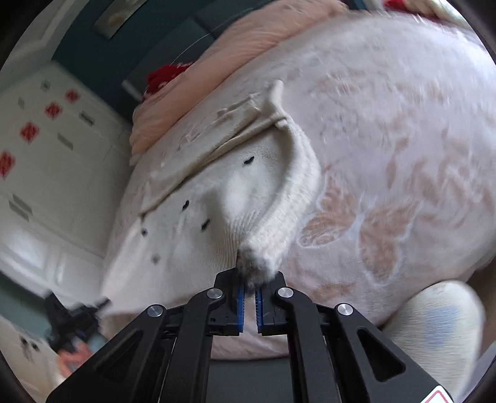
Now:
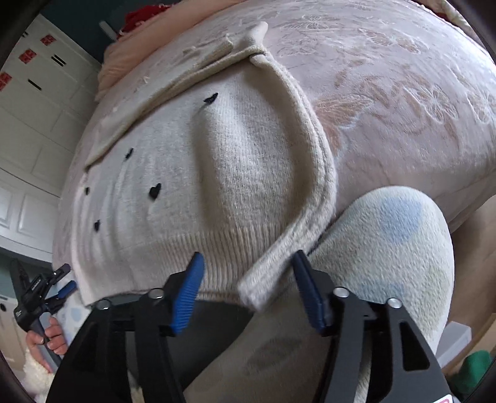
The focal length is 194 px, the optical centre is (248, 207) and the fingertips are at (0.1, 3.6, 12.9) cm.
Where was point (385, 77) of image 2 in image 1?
[428, 159]
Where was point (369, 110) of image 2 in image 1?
[420, 213]
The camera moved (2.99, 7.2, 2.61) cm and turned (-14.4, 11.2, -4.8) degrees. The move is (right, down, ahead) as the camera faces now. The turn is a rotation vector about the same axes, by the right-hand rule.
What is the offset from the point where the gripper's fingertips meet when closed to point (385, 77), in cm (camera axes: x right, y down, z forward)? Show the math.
Same point in image 1: (428, 159)
Lens distortion: too large to triangulate
Estimated depth: about 14.3 cm
Right of the camera: about 16.1 cm
Down from the camera: about -15.4 cm
From the fingertips = (right, down, depth) - fingertips = (16.1, -15.4, 14.3) - (0.1, 3.6, 12.9) = (16.0, -19.0, 1.4) cm
If I closed now, would that point be between the fingertips? no
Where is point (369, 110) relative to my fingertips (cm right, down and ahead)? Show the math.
Same point in image 1: (420, 213)
Lens distortion: too large to triangulate
Estimated depth: about 13.9 cm
Right of the camera: about 11.5 cm
Down from the camera: about -9.2 cm
From the fingertips = (right, down, depth) - fingertips = (11.5, -9.2, 13.9) - (0.1, 3.6, 12.9) = (11.4, -12.8, 1.0) cm
If I closed now, would that point be between the fingertips? no
